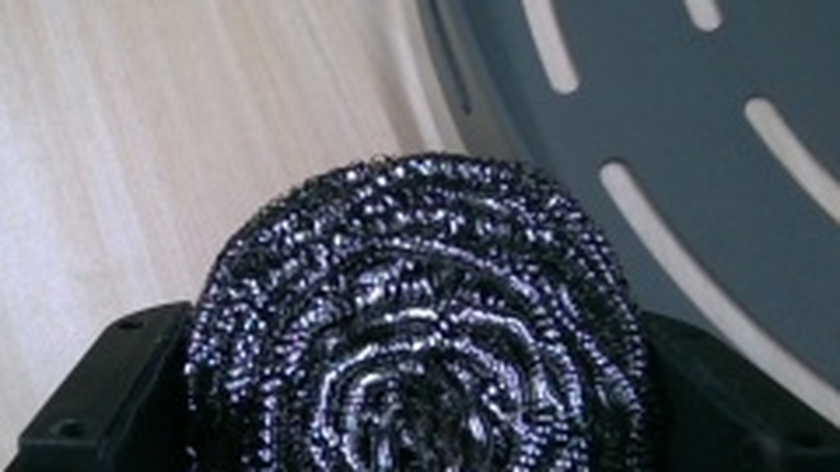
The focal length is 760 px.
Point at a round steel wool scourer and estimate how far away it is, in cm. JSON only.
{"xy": [421, 361], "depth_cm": 6.8}
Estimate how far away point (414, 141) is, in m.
0.20
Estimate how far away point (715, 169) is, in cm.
18.9
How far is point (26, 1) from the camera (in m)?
0.21
